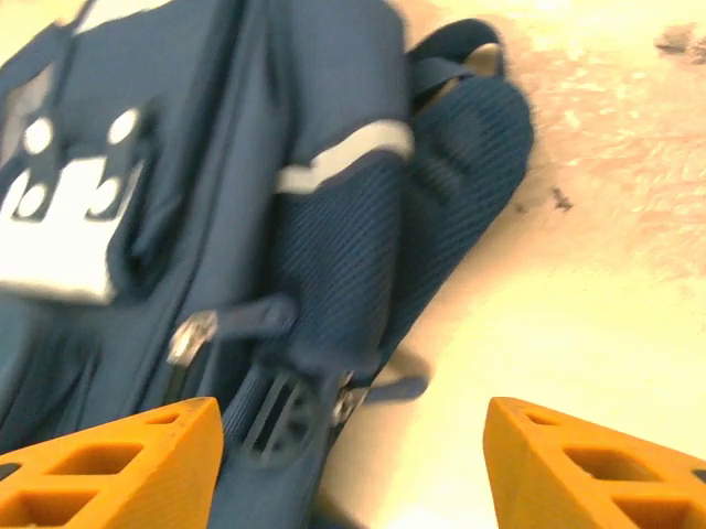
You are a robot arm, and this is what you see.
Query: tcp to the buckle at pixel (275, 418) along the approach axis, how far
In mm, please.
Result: 38mm
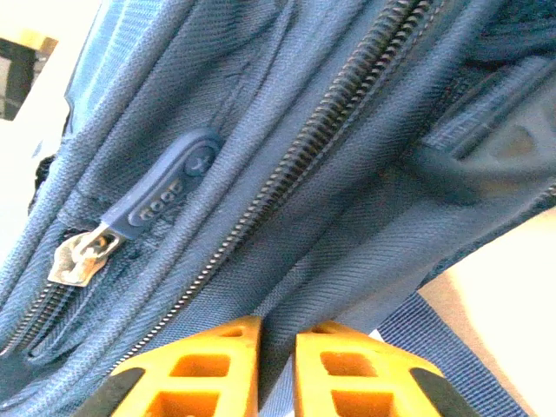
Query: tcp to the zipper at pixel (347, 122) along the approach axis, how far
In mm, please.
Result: 16mm
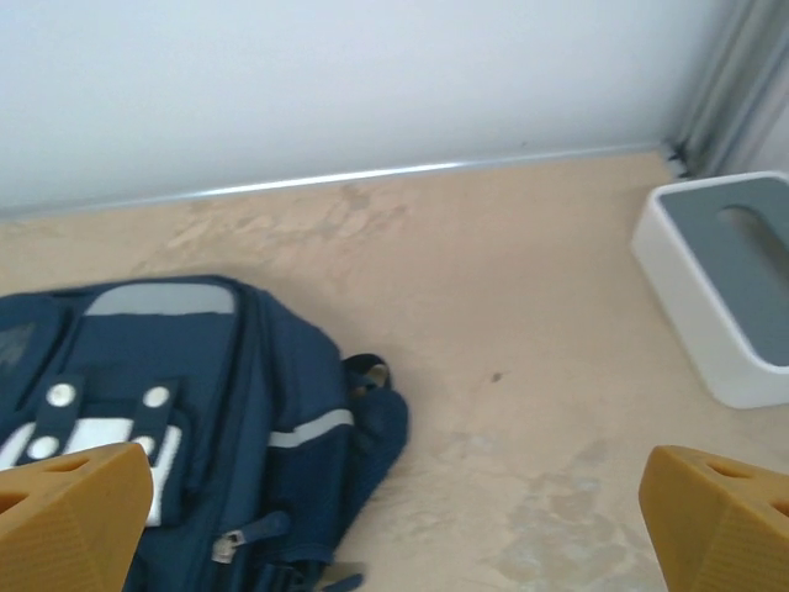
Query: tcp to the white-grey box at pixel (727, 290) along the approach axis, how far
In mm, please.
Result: 244mm
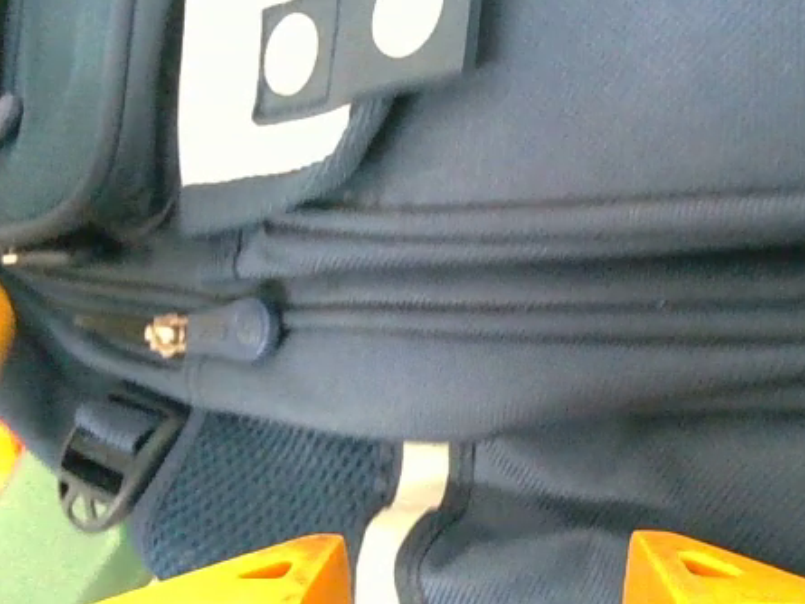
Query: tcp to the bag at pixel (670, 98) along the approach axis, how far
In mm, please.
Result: 30mm
